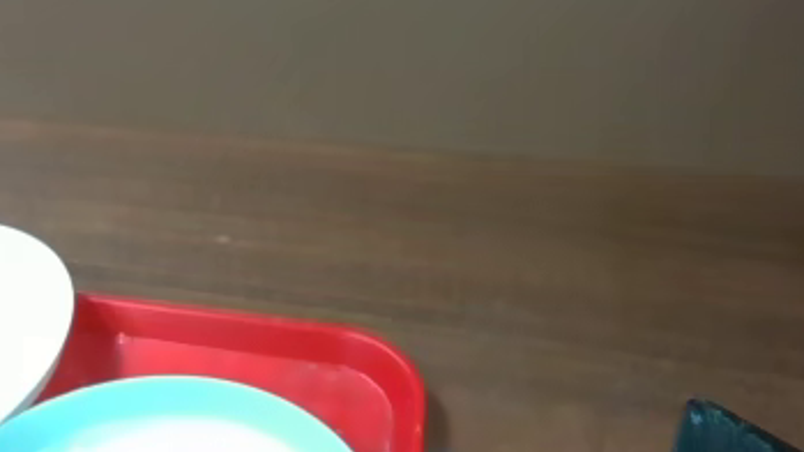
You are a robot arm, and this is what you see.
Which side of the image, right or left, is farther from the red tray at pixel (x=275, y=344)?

right

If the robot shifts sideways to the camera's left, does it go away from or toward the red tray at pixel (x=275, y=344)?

toward

